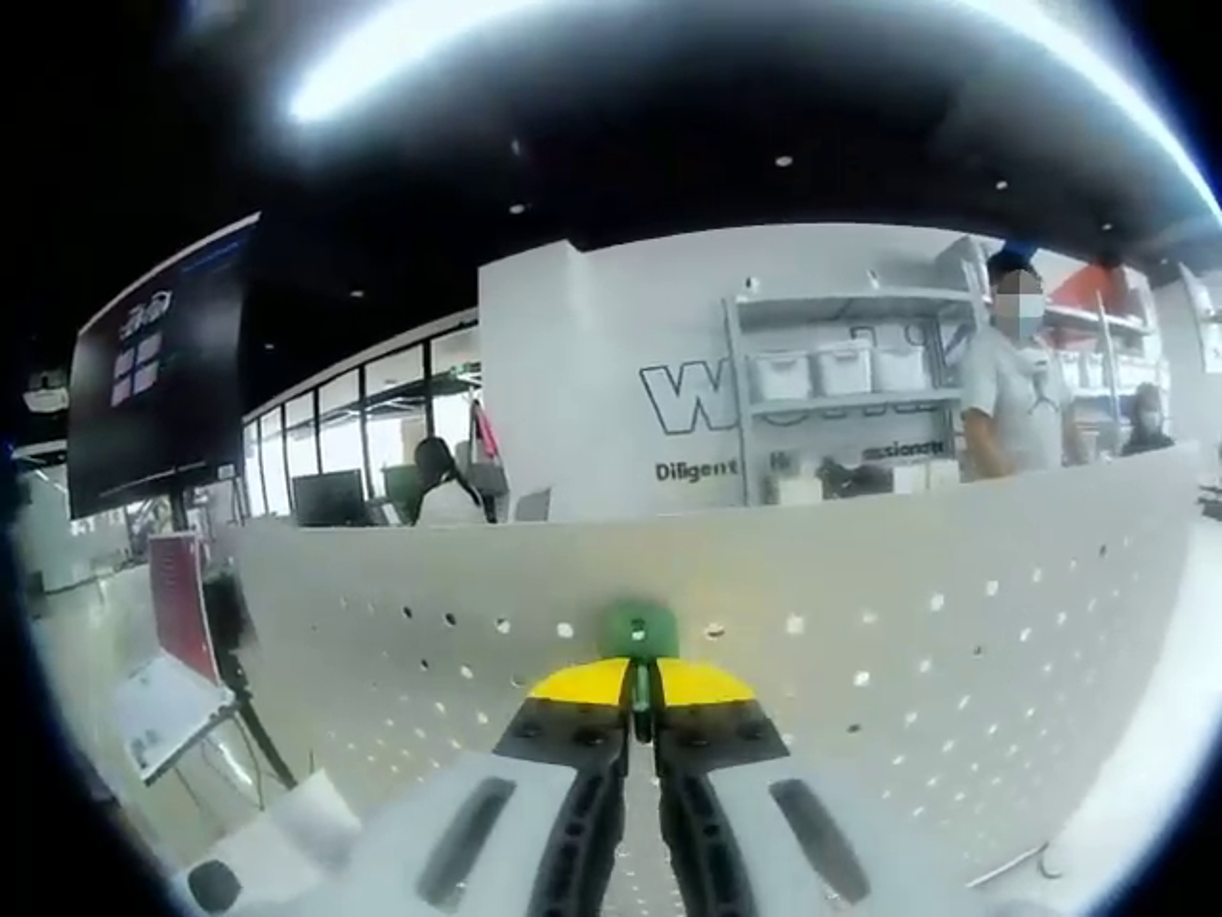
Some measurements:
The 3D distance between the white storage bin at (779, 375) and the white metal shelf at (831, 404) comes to 29.6 cm.
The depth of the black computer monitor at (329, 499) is 206.2 cm.
